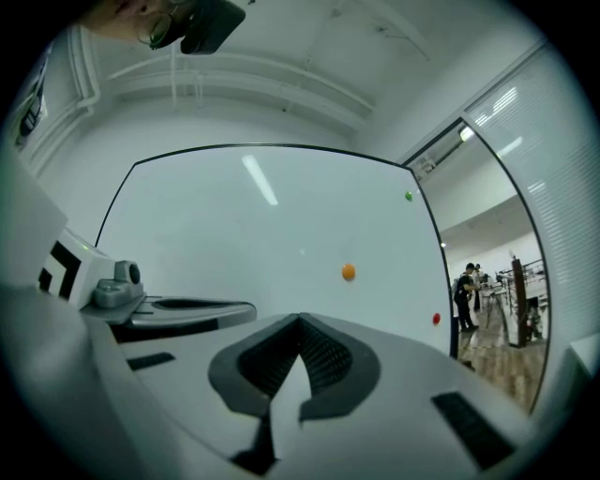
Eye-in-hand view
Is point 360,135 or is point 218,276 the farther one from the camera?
point 360,135
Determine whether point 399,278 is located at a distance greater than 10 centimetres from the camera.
Yes.
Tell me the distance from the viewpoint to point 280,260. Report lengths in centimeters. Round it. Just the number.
28
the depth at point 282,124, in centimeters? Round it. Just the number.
135
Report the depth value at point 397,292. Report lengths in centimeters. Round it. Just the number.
29
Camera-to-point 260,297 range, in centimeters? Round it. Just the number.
25
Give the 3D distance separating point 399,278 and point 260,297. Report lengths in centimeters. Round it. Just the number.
32
